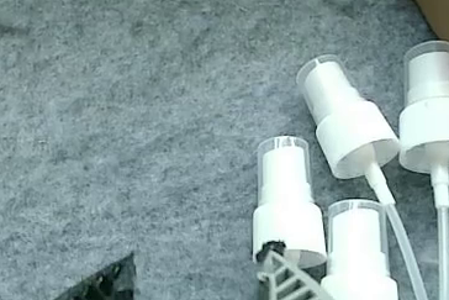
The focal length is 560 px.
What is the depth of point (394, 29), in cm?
21.6
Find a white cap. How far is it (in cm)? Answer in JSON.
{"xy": [357, 279], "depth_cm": 17.1}
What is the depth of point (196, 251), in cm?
19.8
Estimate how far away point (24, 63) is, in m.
0.244
